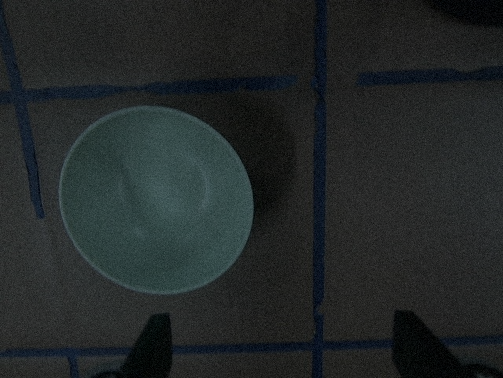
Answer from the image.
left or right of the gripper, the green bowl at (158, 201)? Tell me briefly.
My answer: left.
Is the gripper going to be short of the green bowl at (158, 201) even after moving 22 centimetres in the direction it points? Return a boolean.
false
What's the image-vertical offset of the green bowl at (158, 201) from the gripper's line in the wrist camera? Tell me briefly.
You need 3.5 centimetres up.
